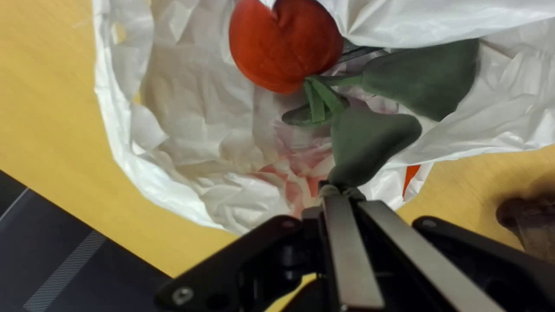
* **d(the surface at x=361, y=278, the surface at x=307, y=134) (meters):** 0.253
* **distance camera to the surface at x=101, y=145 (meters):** 0.448
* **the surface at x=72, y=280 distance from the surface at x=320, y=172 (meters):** 0.550
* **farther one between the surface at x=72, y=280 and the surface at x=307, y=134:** surface at x=72, y=280
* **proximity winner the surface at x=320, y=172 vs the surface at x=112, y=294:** surface at x=320, y=172
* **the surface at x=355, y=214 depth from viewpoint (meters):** 0.140
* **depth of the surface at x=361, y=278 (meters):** 0.082
